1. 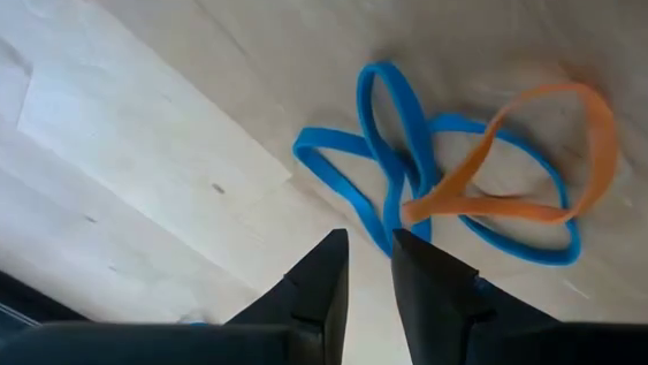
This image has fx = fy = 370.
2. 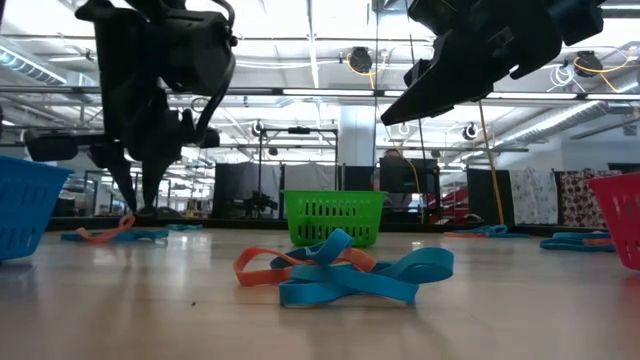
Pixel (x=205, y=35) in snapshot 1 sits 4.6 inches from the camera.
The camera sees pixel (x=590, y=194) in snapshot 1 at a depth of 4.3 inches.
